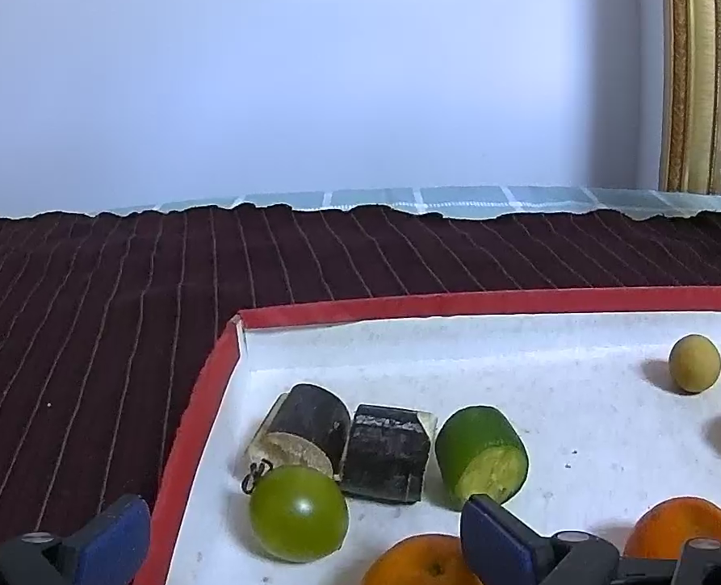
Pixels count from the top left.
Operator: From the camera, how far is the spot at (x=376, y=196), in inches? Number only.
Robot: 24.0
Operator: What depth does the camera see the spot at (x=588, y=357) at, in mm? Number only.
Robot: 305
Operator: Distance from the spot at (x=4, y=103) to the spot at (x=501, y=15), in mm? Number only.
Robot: 805
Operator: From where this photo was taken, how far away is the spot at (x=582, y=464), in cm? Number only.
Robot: 23.4
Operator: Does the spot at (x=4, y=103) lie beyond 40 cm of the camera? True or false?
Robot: True
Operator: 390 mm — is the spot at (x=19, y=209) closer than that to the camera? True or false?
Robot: False
